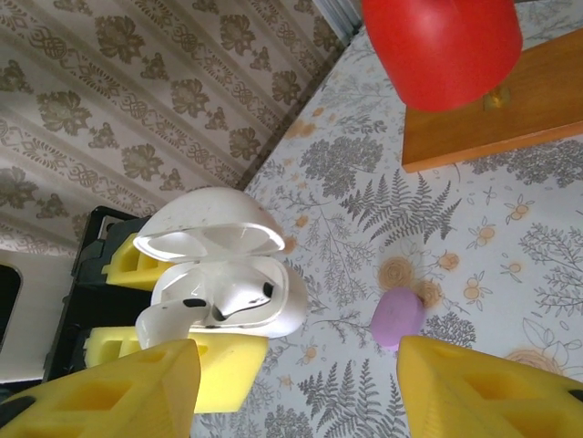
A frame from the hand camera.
To reach the white charging case at pixel (293, 306), the lilac case at pixel (398, 318) would have to move horizontally in the image, toward the left.
If the robot picked up the lilac case at pixel (398, 318), it would carry it to the wooden stand at pixel (492, 109) by moving it to the right in the frame.
versus the lilac case at pixel (398, 318), the white charging case at pixel (293, 306) in camera depth: closer
Pushing the wooden stand at pixel (492, 109) to the white charging case at pixel (293, 306) moves it, in depth from the camera, closer
The lilac case at pixel (398, 318) is the target; the vertical direction the wooden stand at pixel (492, 109) needs to travel in the image is down.
